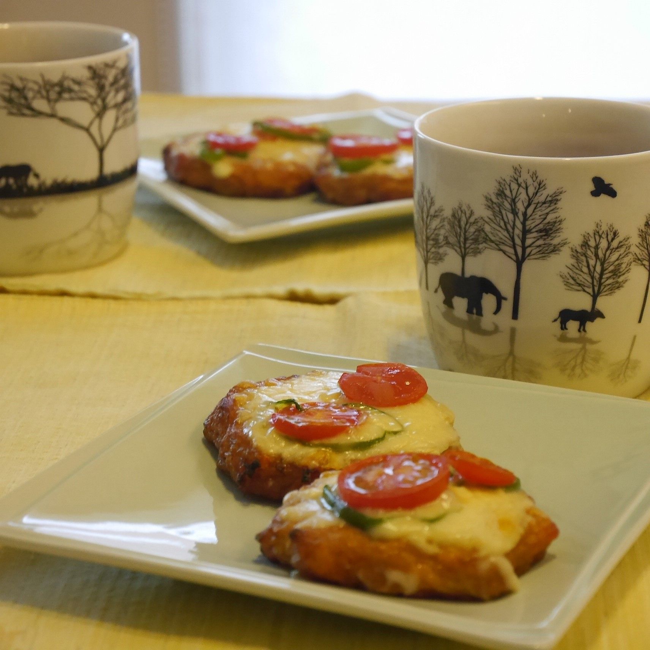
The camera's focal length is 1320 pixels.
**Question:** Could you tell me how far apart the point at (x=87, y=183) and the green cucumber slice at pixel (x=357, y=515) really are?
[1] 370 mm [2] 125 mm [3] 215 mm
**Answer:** 1

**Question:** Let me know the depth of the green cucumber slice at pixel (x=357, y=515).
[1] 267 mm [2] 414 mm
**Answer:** 2

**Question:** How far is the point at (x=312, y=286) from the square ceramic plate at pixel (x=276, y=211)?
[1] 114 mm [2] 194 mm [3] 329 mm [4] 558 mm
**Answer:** 1

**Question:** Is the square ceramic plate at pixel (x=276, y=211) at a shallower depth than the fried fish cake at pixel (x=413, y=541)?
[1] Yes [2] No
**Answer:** 2

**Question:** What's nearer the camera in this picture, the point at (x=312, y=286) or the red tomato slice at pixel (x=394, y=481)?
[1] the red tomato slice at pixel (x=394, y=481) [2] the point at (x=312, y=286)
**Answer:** 1

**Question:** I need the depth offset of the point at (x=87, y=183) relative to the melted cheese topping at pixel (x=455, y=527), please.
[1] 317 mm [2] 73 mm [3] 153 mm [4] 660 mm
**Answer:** 1

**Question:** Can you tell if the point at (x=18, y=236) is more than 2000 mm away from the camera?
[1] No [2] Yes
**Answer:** 1

